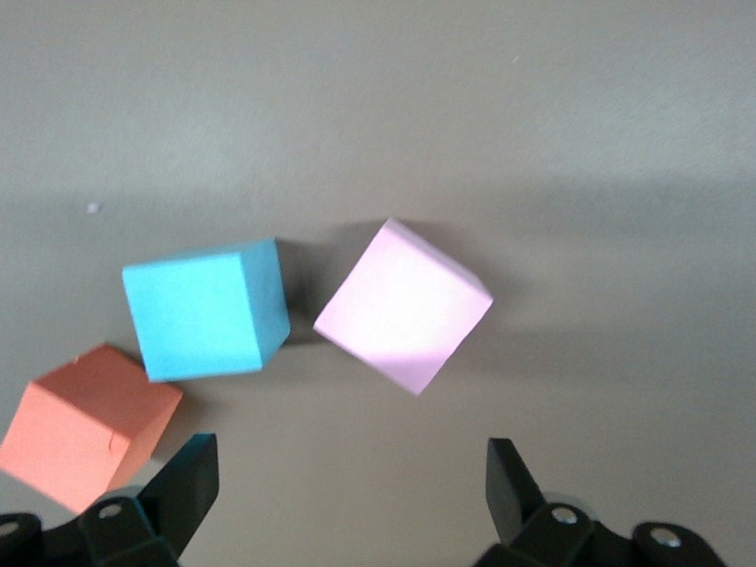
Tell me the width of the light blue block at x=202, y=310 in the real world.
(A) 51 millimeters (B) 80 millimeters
B
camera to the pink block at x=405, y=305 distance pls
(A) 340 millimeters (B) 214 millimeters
B
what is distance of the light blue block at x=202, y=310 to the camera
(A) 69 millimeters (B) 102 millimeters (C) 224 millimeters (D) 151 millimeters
C
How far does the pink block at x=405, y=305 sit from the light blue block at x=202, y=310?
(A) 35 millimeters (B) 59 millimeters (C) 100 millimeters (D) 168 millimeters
C
